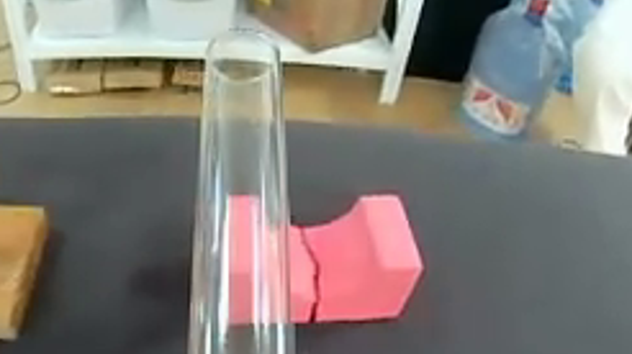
Looking at the pink foam block seen at column 368, row 262, how wide is it? Measure in mm. 45 millimetres
